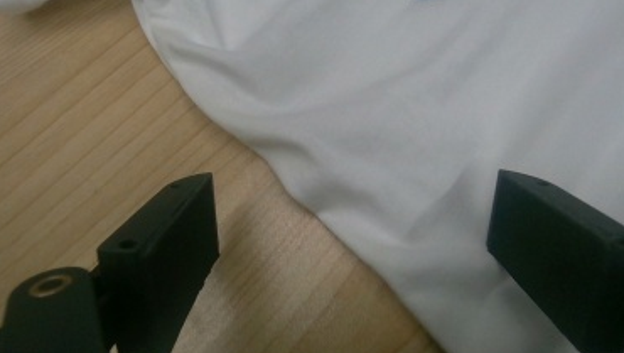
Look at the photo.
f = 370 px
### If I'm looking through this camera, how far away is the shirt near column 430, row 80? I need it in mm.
121

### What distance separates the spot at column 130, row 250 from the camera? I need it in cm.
6.2

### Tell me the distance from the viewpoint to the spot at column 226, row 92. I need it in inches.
4.9

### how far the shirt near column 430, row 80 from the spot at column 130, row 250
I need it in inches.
4.0

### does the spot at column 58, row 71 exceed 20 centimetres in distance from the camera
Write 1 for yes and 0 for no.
0

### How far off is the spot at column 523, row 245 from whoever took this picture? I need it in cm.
7.9

